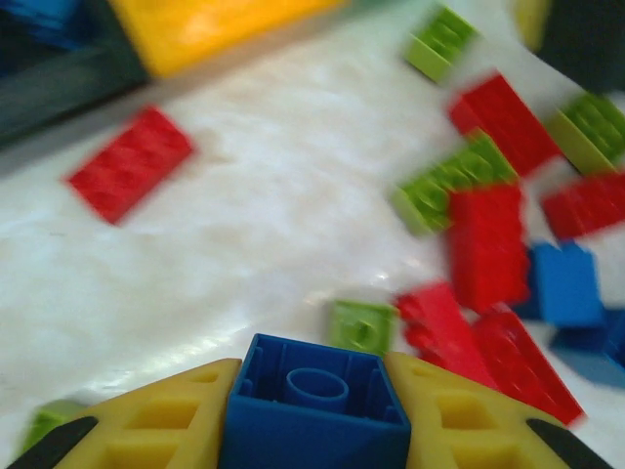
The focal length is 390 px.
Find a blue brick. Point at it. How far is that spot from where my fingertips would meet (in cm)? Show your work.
Where the fingertips would meet: at (309, 378), depth ≈ 9.4 cm
Blue brick: at (312, 430), depth ≈ 6.5 cm
Forward = object depth - fingertip depth = 6.5 - 9.4 = -2.9 cm
Right of the fingertips ≈ 0.0 cm
Down from the fingertips ≈ -0.2 cm
Distance = √(forward² + right² + down²) = √((-2.9)² + 0.0² + (-0.2)²) = 2.9 cm
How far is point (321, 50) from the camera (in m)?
0.246
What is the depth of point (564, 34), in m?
0.133
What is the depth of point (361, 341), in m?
0.195
